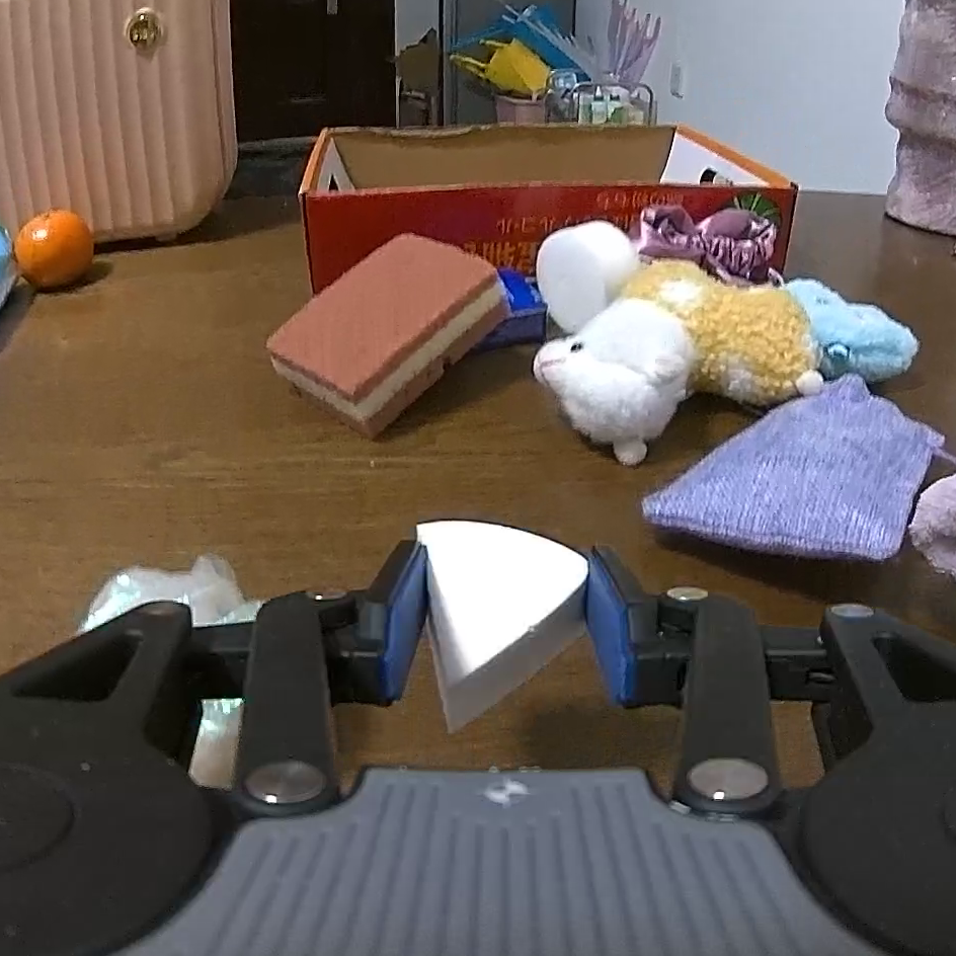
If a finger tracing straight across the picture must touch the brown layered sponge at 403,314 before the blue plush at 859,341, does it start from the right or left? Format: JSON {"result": "left"}
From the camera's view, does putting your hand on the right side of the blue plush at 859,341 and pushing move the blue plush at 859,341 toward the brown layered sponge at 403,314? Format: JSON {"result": "yes"}
